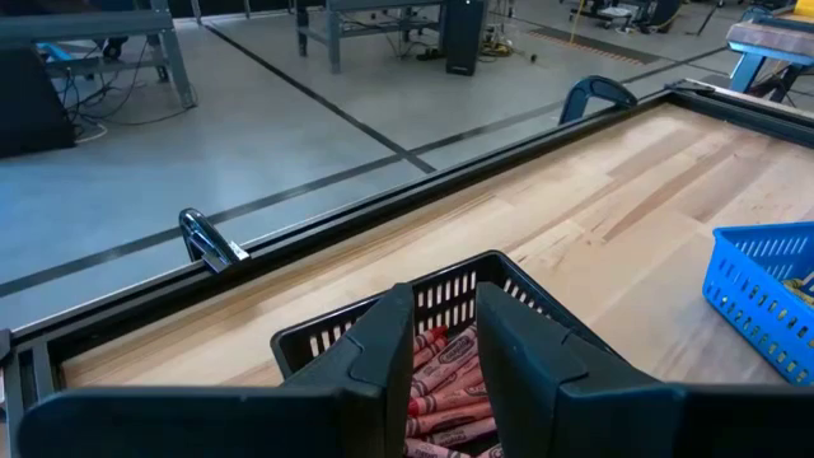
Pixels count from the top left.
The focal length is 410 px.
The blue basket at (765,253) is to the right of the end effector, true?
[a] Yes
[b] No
[a]
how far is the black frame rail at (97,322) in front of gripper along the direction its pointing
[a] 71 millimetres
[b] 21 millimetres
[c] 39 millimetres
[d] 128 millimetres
[d]
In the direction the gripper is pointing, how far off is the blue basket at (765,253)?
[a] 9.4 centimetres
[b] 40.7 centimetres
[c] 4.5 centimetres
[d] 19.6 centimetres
[d]
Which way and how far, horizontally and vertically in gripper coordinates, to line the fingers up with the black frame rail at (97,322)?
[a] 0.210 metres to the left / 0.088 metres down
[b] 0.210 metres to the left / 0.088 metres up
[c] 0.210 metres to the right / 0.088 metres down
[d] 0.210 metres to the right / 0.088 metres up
[a]
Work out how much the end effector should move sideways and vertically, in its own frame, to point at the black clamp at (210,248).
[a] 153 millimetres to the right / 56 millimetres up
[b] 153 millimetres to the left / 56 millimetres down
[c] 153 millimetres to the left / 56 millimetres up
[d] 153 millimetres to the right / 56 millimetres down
[b]
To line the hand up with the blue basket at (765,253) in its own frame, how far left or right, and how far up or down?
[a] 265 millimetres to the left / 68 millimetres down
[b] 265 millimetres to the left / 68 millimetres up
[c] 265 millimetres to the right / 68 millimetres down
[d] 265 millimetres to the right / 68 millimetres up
[c]
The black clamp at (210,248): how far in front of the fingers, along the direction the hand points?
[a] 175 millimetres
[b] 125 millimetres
[a]
